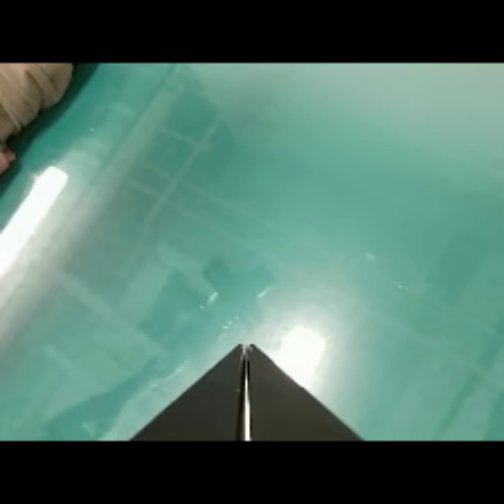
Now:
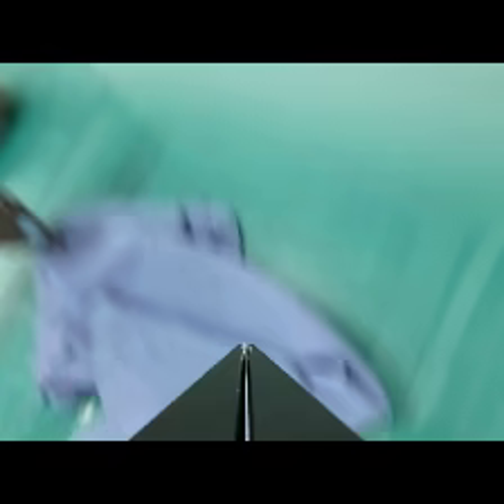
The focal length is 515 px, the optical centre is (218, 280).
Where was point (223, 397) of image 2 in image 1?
on the gripper
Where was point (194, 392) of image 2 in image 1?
on the gripper
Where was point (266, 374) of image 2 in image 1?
on the gripper
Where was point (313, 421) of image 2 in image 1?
on the gripper
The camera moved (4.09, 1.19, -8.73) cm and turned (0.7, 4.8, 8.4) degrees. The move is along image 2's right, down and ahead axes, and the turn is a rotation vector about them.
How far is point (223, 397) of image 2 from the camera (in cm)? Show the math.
Match in image 1: it moves with the camera, so can't triangulate
Estimated depth ≈ 12.6 cm
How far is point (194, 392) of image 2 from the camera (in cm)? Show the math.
Match in image 1: it moves with the camera, so can't triangulate
Estimated depth ≈ 12.8 cm
